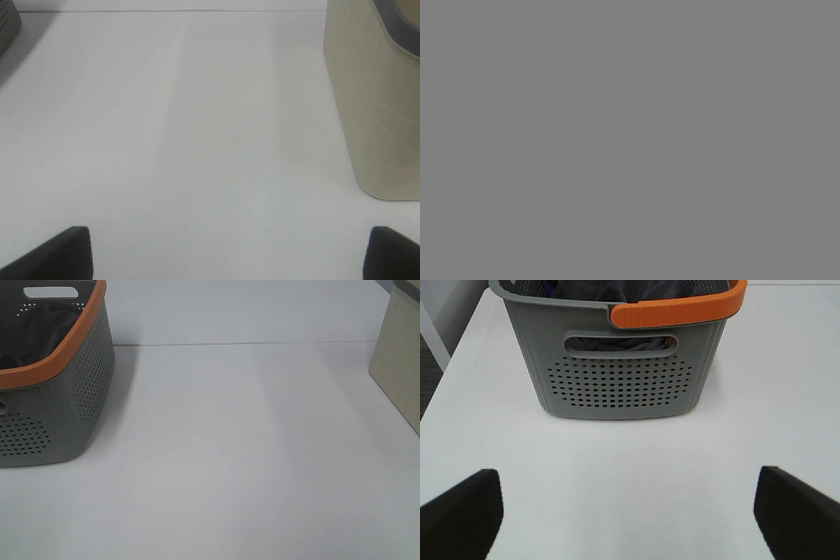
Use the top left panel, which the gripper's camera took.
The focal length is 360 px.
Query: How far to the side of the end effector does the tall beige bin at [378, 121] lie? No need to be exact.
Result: 15 centimetres right.
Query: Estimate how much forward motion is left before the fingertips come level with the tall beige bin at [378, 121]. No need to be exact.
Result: 22 centimetres.
